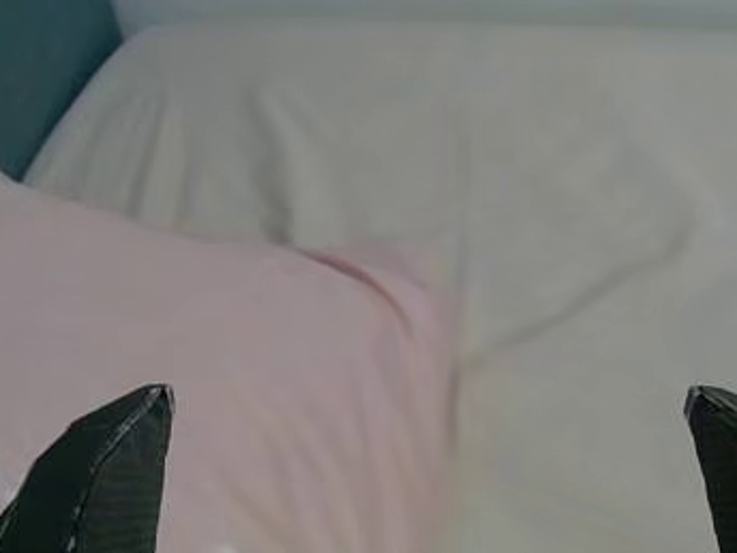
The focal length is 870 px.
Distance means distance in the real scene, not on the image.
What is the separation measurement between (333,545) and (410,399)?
112mm

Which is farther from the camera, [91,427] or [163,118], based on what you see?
[163,118]

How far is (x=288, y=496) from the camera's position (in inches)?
16.31

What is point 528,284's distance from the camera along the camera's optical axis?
616 mm

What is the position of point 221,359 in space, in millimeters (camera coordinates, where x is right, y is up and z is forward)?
(-76, -43, 448)

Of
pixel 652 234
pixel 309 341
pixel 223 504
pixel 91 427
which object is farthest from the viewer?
pixel 652 234

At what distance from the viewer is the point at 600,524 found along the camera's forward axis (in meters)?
0.483

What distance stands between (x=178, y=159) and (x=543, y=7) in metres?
0.387

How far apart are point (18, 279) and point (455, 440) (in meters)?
0.266

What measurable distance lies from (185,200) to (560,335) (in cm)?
31.8

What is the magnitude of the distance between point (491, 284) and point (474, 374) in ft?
0.270

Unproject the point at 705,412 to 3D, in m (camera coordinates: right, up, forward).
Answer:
(0.042, -0.017, 0.109)

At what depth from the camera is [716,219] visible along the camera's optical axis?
2.133 ft

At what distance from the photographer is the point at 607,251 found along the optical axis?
633mm

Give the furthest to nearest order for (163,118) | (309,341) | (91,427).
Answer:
(163,118), (309,341), (91,427)

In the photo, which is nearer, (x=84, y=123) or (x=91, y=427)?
(x=91, y=427)

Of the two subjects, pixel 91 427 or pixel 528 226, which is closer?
pixel 91 427

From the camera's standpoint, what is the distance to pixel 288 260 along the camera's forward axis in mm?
536

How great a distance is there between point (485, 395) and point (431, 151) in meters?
0.259

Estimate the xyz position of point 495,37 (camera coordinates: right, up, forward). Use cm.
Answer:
(12.2, 23.0, 84.4)

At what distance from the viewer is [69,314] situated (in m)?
0.435

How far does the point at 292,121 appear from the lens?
0.770m

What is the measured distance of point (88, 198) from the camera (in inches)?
27.79
